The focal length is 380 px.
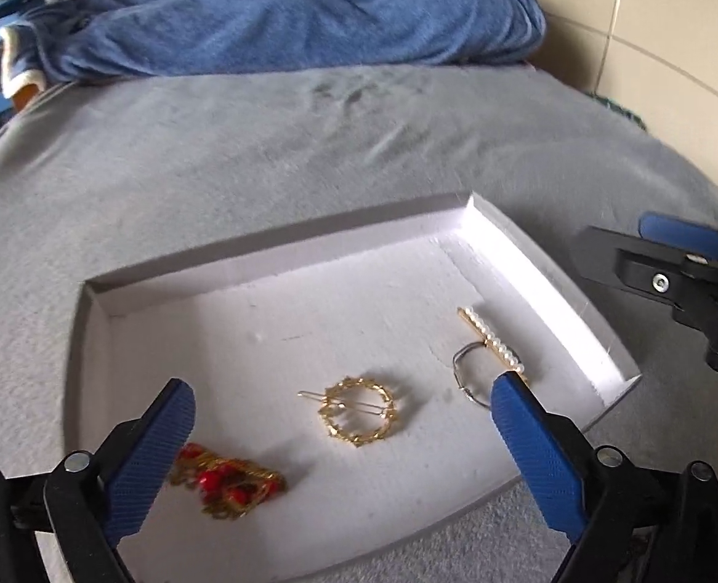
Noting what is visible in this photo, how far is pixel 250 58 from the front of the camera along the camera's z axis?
690mm

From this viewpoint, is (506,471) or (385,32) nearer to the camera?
(506,471)

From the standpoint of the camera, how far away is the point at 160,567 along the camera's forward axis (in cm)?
12.3

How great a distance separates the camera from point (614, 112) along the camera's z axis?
2.202 ft

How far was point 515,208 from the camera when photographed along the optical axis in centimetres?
34.6

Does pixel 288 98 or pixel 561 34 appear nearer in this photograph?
pixel 288 98

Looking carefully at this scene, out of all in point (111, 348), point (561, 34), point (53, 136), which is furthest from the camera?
point (561, 34)

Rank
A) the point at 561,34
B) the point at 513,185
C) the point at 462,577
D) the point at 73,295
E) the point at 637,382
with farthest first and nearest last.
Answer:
the point at 561,34
the point at 513,185
the point at 73,295
the point at 637,382
the point at 462,577

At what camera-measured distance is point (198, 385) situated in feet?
0.640

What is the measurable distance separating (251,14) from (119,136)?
1.516 feet

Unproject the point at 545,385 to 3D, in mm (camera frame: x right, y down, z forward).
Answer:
(114, 58, 208)

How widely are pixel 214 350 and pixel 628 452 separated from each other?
0.262 metres

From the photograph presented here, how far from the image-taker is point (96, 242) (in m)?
0.274

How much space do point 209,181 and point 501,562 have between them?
0.385 m

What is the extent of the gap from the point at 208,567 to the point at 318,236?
0.682 feet

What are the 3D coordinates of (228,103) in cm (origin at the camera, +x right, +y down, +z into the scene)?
(-19.7, -28.6, 50.4)

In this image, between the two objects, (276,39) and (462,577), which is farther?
(276,39)

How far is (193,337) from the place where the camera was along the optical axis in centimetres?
21.7

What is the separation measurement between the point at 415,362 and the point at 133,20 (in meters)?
0.911

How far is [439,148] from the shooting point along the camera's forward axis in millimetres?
427

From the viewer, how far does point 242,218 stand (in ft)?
1.008

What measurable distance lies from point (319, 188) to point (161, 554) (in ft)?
1.029

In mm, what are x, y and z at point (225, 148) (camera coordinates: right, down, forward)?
(-152, -162, 392)
